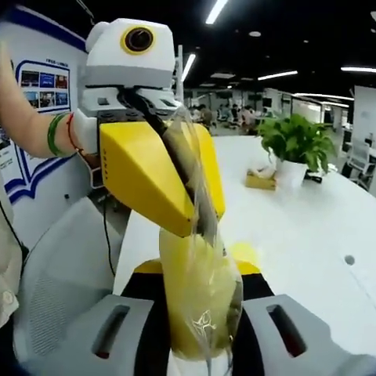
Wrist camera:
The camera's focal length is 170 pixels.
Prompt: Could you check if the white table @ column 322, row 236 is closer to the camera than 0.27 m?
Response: no

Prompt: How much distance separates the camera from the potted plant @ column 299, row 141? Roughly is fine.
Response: about 0.50 m

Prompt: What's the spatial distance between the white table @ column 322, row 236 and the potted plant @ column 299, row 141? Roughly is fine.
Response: about 0.35 m

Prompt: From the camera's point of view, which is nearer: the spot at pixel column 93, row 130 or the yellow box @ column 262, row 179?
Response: the spot at pixel column 93, row 130

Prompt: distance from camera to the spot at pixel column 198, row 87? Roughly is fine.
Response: about 4.97 m

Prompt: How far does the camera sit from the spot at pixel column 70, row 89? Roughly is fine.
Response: about 1.45 m

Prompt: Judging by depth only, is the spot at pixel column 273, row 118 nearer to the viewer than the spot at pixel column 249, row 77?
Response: yes

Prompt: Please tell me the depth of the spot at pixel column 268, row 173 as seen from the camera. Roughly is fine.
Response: about 0.63 m

